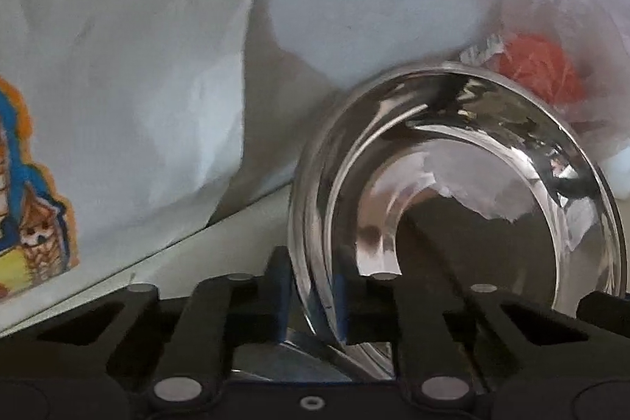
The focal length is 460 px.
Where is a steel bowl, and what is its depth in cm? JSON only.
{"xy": [440, 164], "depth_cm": 20.4}
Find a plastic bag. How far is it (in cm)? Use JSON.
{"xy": [613, 35], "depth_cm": 17.2}
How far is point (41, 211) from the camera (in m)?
0.111
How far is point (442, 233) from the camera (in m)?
0.197
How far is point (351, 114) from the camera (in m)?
0.187
